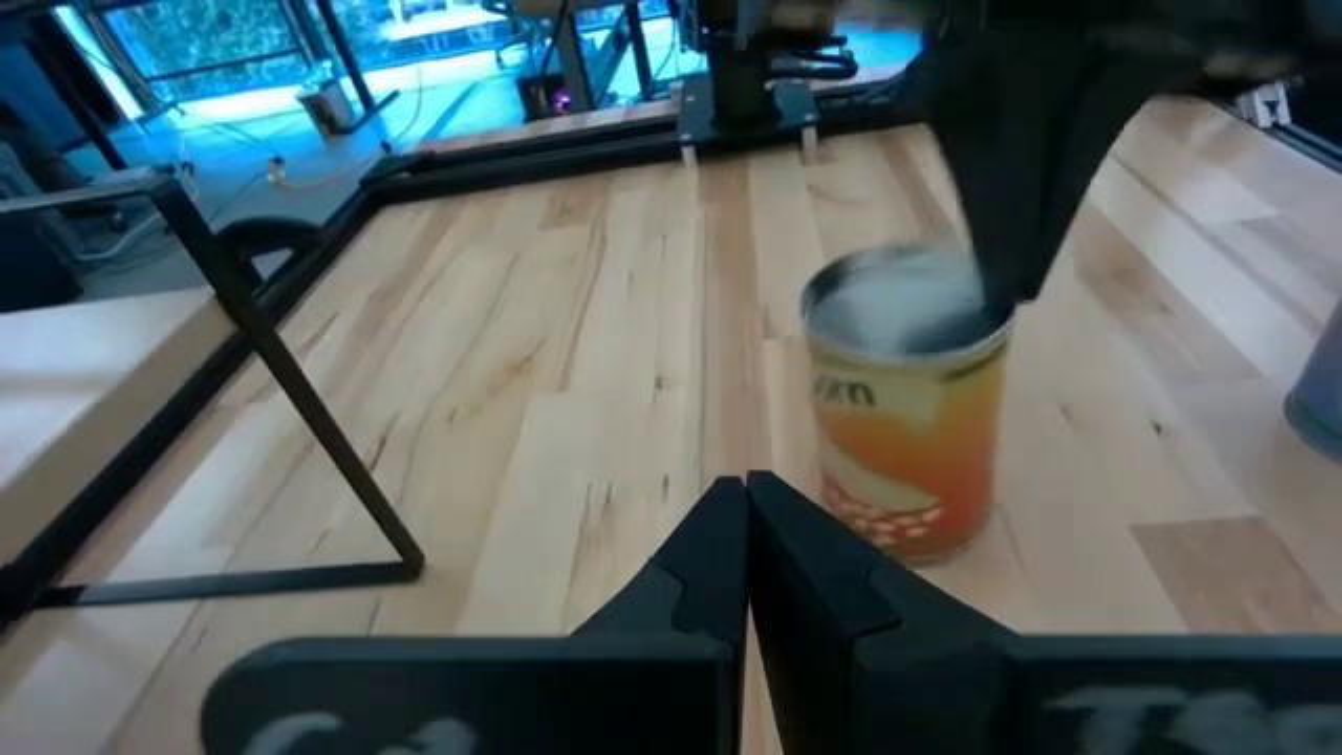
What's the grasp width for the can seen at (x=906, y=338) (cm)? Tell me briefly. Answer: Measured across, the can seen at (x=906, y=338) comes to 6.0 cm.
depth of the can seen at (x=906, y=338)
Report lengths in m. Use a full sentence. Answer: The distance between the lens and the can seen at (x=906, y=338) is 0.209 m.
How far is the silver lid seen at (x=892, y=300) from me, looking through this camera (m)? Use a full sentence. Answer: From where the picture was taken, the silver lid seen at (x=892, y=300) is about 0.225 m away.
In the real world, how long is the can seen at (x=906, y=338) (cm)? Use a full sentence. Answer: In the real world, the longest dimension of the can seen at (x=906, y=338) is about 11.6 cm.
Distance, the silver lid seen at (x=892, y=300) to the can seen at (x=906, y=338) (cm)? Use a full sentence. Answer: The can seen at (x=906, y=338) lies at a distance from the silver lid seen at (x=892, y=300) of about 2.1 cm.
